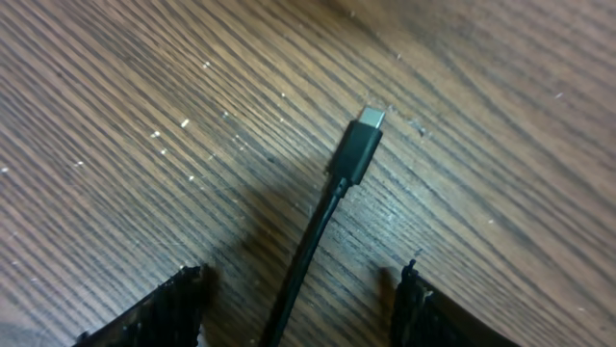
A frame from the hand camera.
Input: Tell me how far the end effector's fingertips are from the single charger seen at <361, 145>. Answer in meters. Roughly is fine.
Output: 0.05
